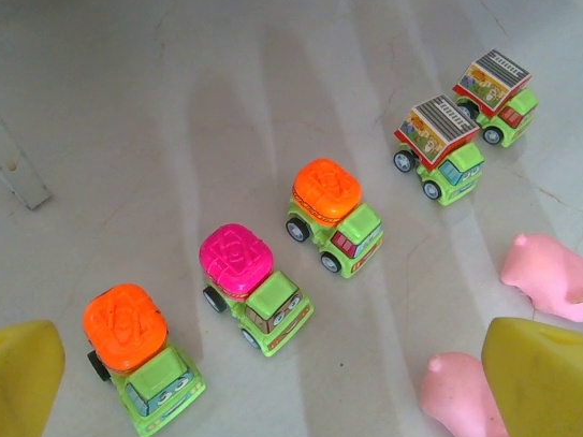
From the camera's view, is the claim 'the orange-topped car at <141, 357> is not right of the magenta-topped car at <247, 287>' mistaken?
no

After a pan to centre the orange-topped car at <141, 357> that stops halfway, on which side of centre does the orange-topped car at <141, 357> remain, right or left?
left

